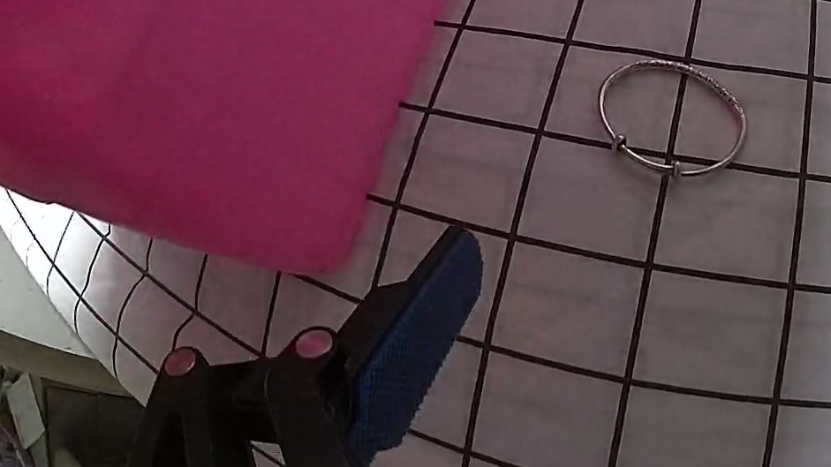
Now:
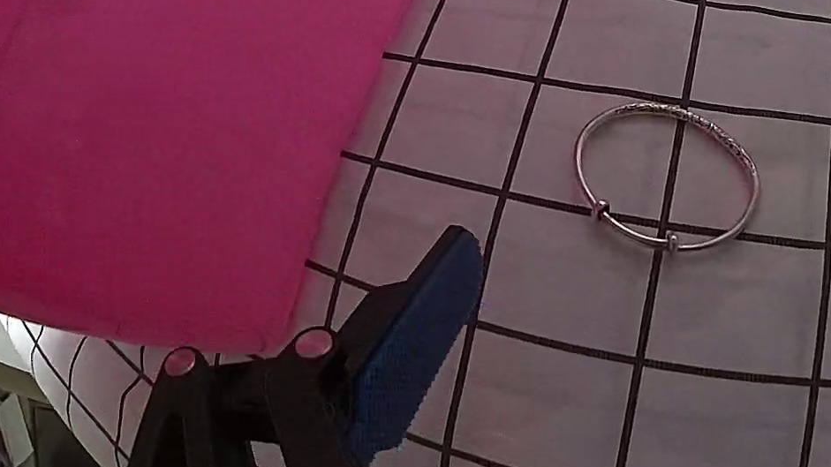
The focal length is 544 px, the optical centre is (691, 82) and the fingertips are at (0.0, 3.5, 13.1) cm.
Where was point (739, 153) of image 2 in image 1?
[730, 100]
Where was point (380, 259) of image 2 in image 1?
[432, 188]
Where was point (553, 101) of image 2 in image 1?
[579, 58]
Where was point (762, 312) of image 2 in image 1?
[748, 227]
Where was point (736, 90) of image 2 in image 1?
[729, 51]
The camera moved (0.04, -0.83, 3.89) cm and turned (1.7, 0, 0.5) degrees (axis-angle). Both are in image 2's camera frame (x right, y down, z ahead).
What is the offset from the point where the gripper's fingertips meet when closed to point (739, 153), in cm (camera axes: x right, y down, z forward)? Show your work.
Same point in image 1: (730, 100)
Lens distortion: small
Corrected for the turn = (730, 100) rotated by (-1.7, 0, -0.5) degrees = (730, 116)
Shift in y = 116 - 153 = -37 px
Pixels from centre = 116 - 82 = 34 px
Depth = (focal length · move down - pixels from centre · move ahead) / shift = (544 · (-0.83) - 34 · 3.89) / (-37) = (-451.52 - 132.26) / (-37) = -583.78 / (-37) = 15.8 cm
Right of the camera = (x - centre x) · depth / focal length = (739 - 691) · 15.8 / 544 = 1.4 cm
Down from the camera = (y - centre y) · depth / focal length = (153 - 82) · 15.8 / 544 = 2.1 cm
From the fingertips = (right, down, depth) - fingertips = (1.4, 2.1, 15.8) - (0.0, 3.5, 13.1) = (1.4, -1.4, 2.7) cm
Would closing now pinch that exact spot? no
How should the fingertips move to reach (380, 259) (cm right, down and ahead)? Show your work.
Same point in image 1: (432, 188)
Lens distortion: too large to triangulate
Depth by eye ≈ 13.6 cm
Right of the camera ≈ -9.3 cm
Down from the camera ≈ 5.3 cm
From the fingertips = (right, down, depth) - fingertips = (-9.3, 5.3, 13.6) - (0.0, 3.5, 13.1) = (-9.3, 1.8, 0.5) cm
Would closing now pinch that exact spot? no
